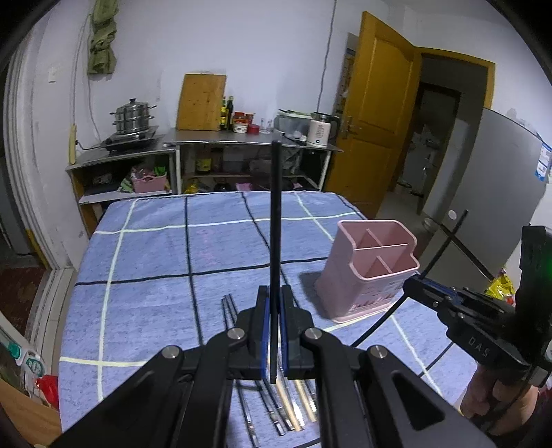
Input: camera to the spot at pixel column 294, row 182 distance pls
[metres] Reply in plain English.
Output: From the viewpoint of this photo, the spot at pixel column 294, row 182 is 1.646 metres away.
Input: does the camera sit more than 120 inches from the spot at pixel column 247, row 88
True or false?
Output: false
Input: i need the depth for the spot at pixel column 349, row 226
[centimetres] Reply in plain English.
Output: Measured from the camera, the spot at pixel column 349, row 226 is 32.0 centimetres away.
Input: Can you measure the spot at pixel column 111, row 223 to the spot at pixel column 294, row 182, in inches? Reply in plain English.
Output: In the real scene, the spot at pixel column 111, row 223 and the spot at pixel column 294, row 182 are separated by 55.6 inches, point to point.
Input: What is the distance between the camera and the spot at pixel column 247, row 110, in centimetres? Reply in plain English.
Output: The distance from the camera to the spot at pixel column 247, row 110 is 140.7 centimetres.
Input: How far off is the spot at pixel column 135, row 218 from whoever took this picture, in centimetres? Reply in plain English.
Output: The z-distance from the camera to the spot at pixel column 135, row 218 is 44.6 centimetres.
